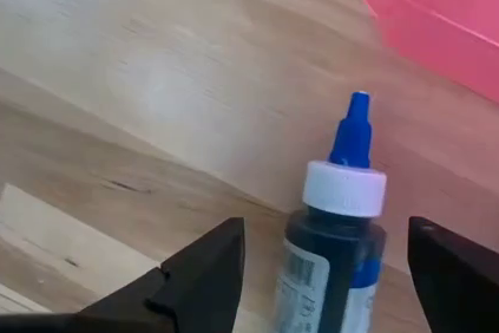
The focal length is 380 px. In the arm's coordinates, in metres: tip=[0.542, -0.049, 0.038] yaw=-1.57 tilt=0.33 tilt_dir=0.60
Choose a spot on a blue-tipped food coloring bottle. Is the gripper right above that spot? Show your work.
Blue-tipped food coloring bottle: pixel (334, 249)
Going straight down, the gripper lands at: (335, 219)
Offset right in the image ≈ 0.000 m
Offset up in the image ≈ -0.009 m
Image right, in the arm's axes = (cos(yaw), sin(yaw)) = (cos(-1.57), sin(-1.57)) = (0.001, -1.000)
Image up, in the arm's axes = (-sin(yaw), cos(yaw)) = (1.000, 0.001)
Move = offset right × image right + offset up × image up = 0.000 × (0.001, -1.000) + (-0.009) × (1.000, 0.001) = (-0.009, 0.000) m
Goal = tip + move = (0.542, -0.049) + (-0.009, 0.000) = (0.533, -0.049) m
Length of the move = √((-0.009)² + 0.000²) = 0.009 m
Lined up (within 0.02 m)? 0.009 < 0.02, so yes
